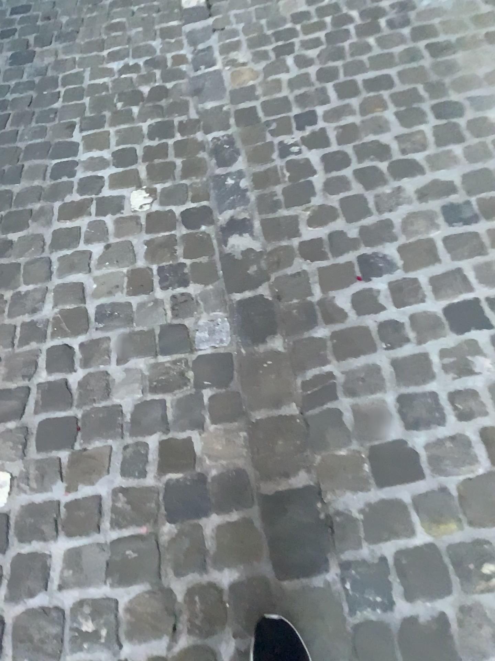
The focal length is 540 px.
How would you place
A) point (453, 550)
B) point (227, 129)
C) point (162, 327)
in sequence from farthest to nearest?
point (227, 129)
point (162, 327)
point (453, 550)

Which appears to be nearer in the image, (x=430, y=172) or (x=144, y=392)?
(x=144, y=392)

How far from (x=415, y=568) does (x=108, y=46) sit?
2.17 metres

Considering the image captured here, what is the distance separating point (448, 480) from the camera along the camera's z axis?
1094 mm

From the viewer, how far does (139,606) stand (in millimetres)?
1053

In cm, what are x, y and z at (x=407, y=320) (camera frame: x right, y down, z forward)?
(39, -1, 131)

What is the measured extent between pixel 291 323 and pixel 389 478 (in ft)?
1.46

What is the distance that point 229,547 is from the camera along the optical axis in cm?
110

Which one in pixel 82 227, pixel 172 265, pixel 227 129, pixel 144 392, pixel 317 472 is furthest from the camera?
pixel 227 129

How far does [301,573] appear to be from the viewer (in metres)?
1.06

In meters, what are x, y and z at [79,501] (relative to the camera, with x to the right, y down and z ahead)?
(-0.37, 0.39, 1.19)

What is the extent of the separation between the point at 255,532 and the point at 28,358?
741mm

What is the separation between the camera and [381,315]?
1328mm

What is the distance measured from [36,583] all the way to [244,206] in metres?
1.10

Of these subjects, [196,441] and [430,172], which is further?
[430,172]

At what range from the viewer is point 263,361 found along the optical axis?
133 centimetres

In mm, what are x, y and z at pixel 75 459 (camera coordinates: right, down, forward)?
(-394, 311, 1242)

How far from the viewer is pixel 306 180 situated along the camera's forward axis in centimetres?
161

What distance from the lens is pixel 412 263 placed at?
1.38m

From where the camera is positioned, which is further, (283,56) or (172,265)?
(283,56)

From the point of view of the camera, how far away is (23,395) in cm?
136

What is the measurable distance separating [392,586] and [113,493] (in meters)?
0.60

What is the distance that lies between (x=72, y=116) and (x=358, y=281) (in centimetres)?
127
